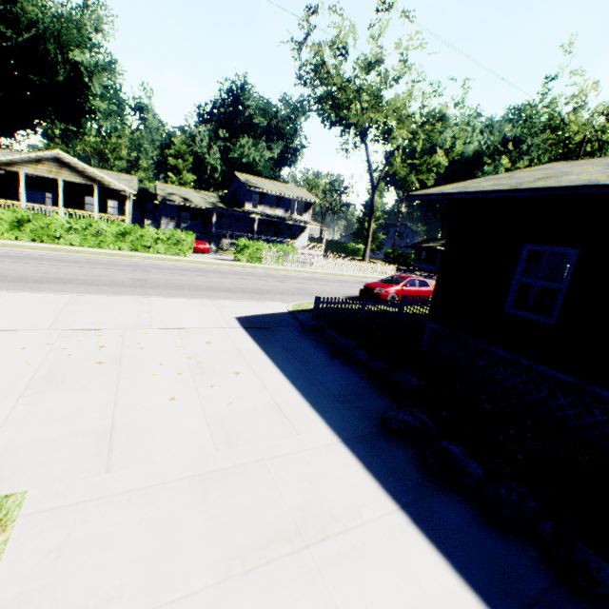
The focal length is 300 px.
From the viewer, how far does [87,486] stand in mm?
3322

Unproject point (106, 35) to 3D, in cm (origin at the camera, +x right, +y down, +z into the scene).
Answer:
(-3103, -4204, 4762)

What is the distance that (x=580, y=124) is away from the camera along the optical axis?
129ft

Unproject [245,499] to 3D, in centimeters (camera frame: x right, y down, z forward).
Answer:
(-68, 222, 347)

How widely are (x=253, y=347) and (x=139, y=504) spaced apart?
4.78m

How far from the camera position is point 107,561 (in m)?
2.65

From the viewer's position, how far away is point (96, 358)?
610 centimetres

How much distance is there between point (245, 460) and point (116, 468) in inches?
59.8

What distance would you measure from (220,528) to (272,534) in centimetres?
53

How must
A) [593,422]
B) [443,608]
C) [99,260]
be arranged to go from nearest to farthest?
1. [443,608]
2. [593,422]
3. [99,260]

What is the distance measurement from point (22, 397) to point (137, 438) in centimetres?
209

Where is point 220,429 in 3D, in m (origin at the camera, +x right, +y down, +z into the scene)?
(-1.26, 1.88, 4.57)

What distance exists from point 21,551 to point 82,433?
5.22 feet

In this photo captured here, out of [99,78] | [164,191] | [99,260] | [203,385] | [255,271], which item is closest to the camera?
[203,385]

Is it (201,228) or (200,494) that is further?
(201,228)

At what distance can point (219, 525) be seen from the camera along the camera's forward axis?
123 inches

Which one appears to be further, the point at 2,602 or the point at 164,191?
the point at 164,191

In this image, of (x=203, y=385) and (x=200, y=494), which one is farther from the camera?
(x=203, y=385)

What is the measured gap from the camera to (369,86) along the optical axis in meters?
25.5

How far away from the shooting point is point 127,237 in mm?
20938

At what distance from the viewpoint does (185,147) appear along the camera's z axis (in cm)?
4919

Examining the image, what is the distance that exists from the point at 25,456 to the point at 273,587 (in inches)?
127

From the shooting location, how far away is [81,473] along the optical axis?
3.47m
